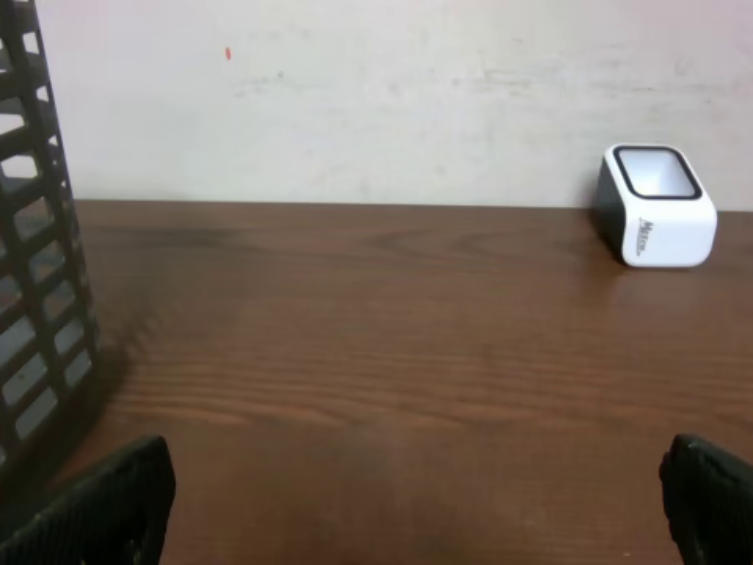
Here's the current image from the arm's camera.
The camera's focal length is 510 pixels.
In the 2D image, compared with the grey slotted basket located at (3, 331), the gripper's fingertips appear lower.
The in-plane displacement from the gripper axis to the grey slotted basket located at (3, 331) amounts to 19.0cm left and 5.1cm down.
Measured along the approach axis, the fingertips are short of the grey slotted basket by 12.9cm.
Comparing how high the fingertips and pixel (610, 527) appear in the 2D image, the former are higher.
